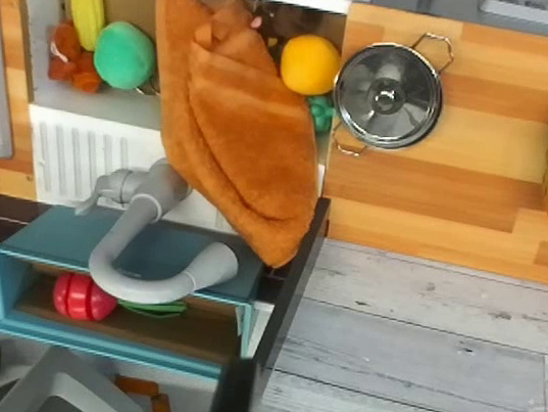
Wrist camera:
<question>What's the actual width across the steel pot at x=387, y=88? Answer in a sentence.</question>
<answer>In reality, the steel pot at x=387, y=88 is 0.101 metres wide.</answer>
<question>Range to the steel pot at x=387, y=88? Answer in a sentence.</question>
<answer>The range from the camera to the steel pot at x=387, y=88 is 0.692 metres.</answer>
